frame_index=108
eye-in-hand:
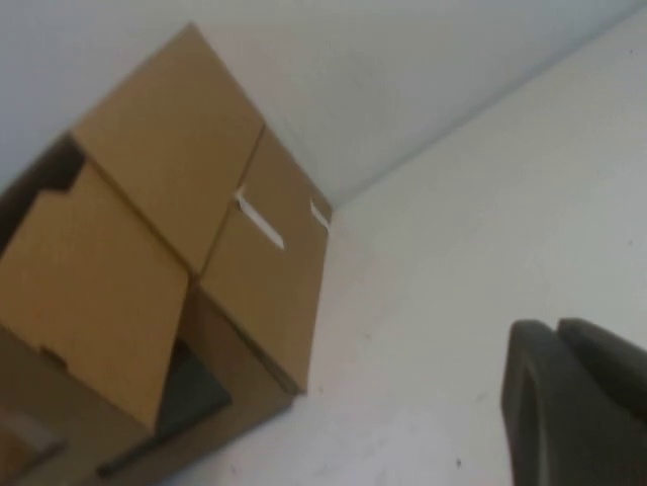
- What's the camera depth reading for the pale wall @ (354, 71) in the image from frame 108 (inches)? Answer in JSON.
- {"result_in": 28.7}
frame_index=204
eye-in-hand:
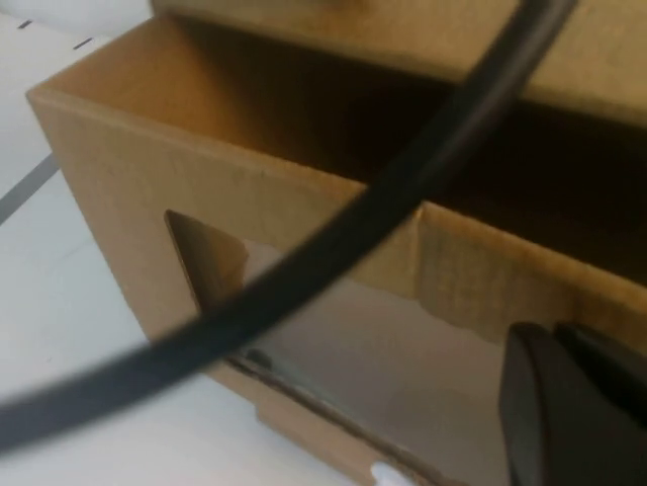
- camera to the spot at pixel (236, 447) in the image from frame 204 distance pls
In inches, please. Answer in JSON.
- {"result_in": 16.3}
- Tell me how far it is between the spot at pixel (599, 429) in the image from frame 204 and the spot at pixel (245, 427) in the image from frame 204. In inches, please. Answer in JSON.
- {"result_in": 14.9}
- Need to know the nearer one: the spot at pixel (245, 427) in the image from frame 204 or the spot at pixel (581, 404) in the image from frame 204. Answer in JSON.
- {"result": "spot at pixel (581, 404) in the image from frame 204"}
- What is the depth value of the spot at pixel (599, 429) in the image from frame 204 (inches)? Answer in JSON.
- {"result_in": 2.6}
